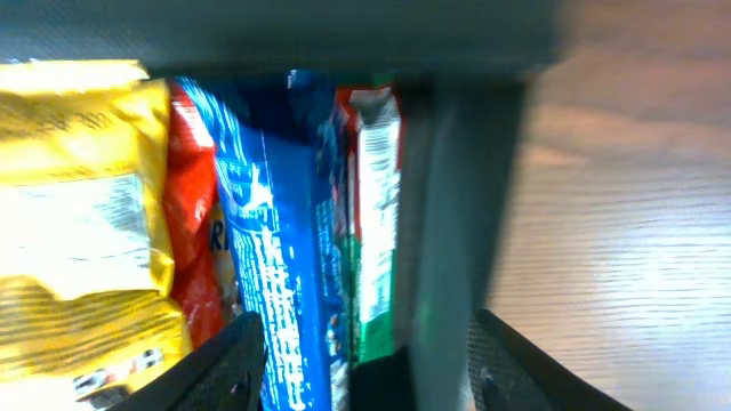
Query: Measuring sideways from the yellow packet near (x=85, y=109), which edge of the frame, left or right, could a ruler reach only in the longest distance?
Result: right
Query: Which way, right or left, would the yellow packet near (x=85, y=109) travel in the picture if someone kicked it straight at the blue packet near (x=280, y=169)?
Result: right
